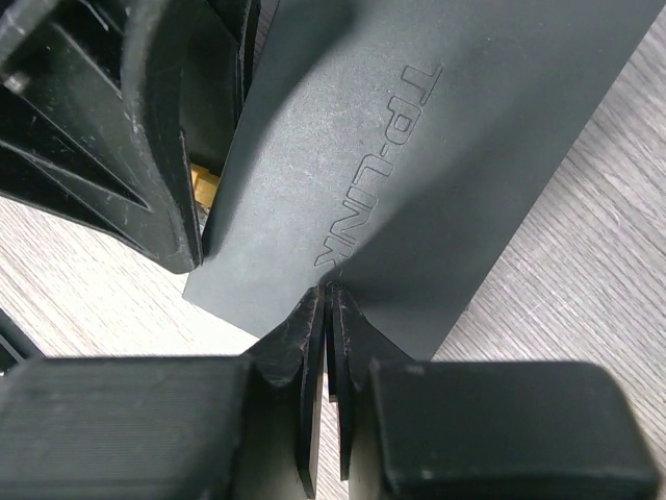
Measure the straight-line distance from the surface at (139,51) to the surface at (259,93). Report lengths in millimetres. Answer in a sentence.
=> The real-world distance between the surface at (139,51) and the surface at (259,93) is approximately 71 millimeters.
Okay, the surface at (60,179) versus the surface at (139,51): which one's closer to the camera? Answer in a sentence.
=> In the depth comparison of the surface at (60,179) and the surface at (139,51), the closer one is the surface at (139,51).
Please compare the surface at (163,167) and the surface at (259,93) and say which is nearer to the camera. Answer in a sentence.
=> Measured from the camera, the closer of the surface at (163,167) and the surface at (259,93) is the surface at (163,167).
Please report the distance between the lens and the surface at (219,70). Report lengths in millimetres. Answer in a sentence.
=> The surface at (219,70) lies at roughly 133 millimeters from the camera.
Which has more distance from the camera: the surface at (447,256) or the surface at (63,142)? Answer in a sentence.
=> Depth comparison of the surface at (63,142) and the surface at (447,256): the farther is the surface at (447,256).
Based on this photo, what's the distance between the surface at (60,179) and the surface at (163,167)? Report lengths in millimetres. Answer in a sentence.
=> The estimated distance from the surface at (163,167) to the surface at (60,179) is 39 millimeters.
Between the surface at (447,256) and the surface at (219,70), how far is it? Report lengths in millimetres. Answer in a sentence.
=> The Euclidean distance from the surface at (219,70) to the surface at (447,256) measures 98 millimeters.
